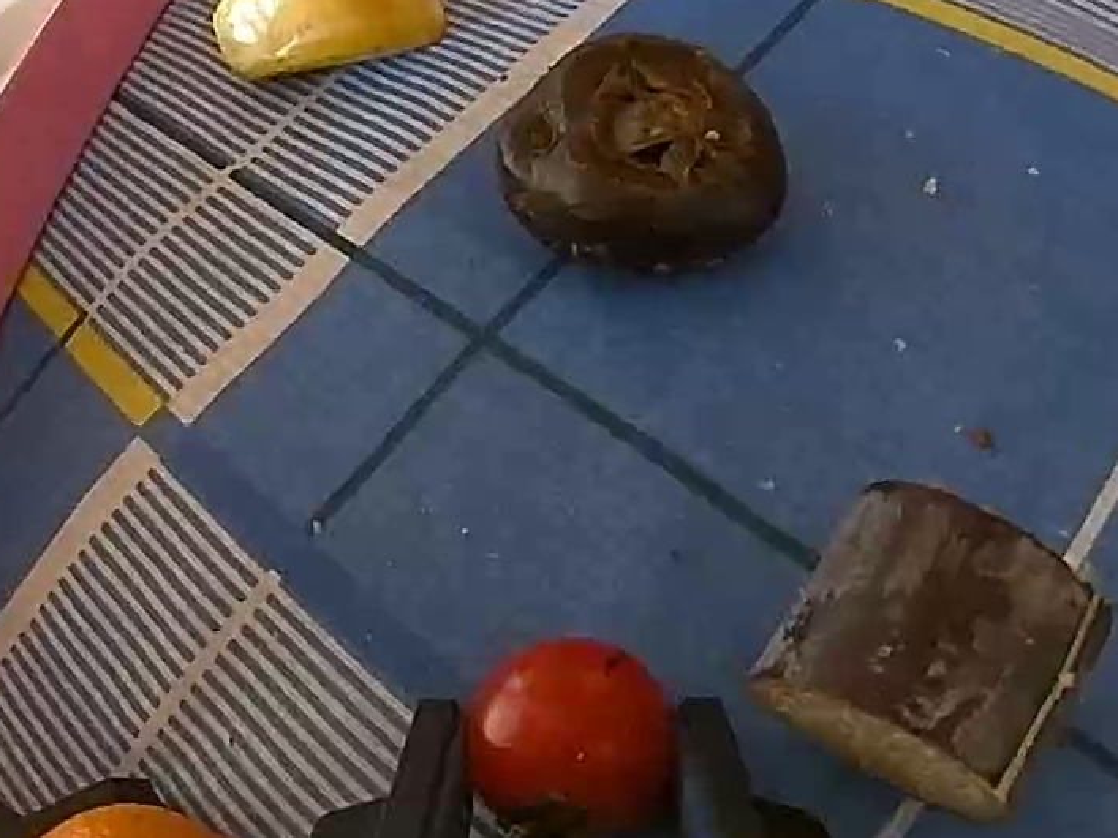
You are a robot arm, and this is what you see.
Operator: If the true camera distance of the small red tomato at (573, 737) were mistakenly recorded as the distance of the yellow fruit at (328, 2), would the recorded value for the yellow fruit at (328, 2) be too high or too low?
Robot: too low
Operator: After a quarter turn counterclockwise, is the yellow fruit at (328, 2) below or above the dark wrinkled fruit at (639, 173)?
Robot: below
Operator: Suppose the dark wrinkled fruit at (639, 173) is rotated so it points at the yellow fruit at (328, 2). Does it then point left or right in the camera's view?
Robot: left
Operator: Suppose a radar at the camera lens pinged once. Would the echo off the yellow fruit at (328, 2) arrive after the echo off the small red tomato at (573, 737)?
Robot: yes
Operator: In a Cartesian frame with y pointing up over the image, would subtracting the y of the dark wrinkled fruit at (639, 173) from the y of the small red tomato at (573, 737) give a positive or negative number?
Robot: negative
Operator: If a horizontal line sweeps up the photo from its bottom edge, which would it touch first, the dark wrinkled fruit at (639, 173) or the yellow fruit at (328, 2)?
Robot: the dark wrinkled fruit
